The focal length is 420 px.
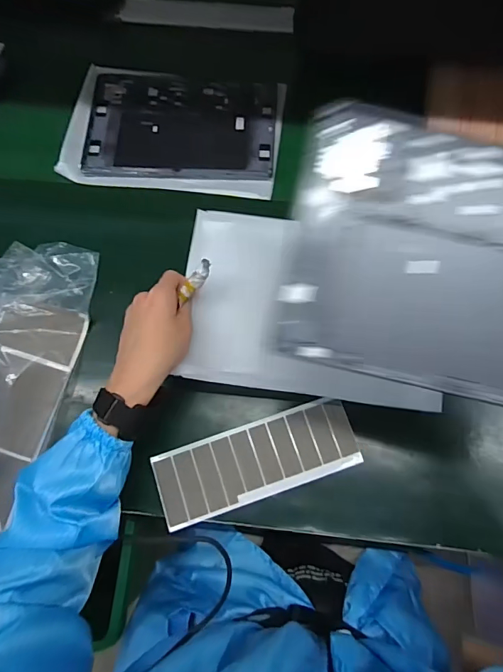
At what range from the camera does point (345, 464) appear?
0.45 m

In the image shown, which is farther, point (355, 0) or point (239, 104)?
point (355, 0)

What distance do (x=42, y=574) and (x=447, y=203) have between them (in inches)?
16.60

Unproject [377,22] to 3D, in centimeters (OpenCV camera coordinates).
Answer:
(19.9, -48.9, 67.8)

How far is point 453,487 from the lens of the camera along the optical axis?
0.43 meters

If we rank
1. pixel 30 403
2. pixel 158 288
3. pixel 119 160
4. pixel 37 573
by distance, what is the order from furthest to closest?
pixel 119 160
pixel 30 403
pixel 158 288
pixel 37 573

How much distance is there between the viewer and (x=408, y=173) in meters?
0.28

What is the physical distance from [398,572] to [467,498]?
184mm

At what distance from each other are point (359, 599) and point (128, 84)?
758mm

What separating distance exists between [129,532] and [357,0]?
0.87m

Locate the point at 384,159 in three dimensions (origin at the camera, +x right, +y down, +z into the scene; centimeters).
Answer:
(8.8, -11.5, 27.8)

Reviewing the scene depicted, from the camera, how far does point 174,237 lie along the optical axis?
0.54 meters

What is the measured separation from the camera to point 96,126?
608 mm

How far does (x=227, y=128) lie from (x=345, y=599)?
2.089 ft

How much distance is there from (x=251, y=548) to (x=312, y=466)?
19.4 centimetres

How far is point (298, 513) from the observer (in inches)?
17.47

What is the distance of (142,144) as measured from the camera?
60.0cm

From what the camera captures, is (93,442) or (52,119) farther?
(52,119)

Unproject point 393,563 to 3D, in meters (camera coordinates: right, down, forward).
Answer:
(0.193, 0.309, 0.546)

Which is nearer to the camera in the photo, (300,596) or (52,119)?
(300,596)

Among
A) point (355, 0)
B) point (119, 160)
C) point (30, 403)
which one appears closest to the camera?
point (30, 403)

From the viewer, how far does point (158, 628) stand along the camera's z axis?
0.47 m

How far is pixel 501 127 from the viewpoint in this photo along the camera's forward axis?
0.54m
